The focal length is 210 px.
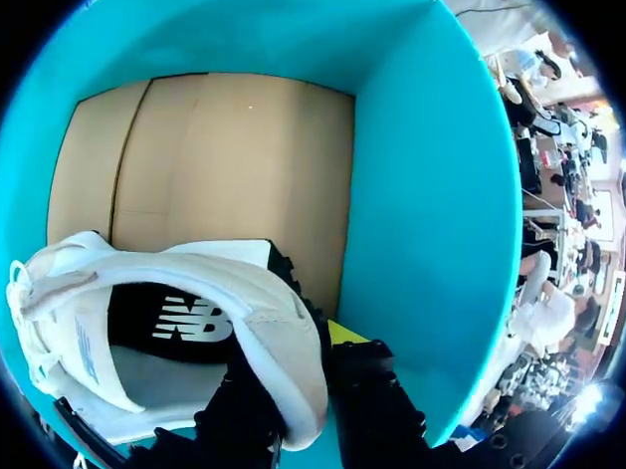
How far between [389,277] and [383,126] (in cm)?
9.8

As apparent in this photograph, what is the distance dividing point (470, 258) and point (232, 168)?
0.520 feet

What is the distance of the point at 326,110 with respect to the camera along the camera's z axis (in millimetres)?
165

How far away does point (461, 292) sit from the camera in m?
0.063

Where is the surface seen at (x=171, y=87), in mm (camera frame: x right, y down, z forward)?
(-133, -142, 128)

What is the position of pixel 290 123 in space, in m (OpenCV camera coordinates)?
(-0.019, -0.092, 0.158)

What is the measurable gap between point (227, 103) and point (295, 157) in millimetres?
80

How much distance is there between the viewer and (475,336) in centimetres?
5.1

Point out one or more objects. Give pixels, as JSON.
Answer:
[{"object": "dark insole", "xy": [183, 321]}]

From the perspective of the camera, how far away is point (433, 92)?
75 mm

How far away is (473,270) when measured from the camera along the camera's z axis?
0.059 meters

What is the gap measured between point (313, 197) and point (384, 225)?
0.065 m

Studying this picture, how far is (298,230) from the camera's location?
0.161 metres

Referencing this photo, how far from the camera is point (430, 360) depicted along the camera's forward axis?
68 mm

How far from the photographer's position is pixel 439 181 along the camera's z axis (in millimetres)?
79

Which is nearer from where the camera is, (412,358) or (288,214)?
(412,358)

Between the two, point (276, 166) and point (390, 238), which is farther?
point (276, 166)
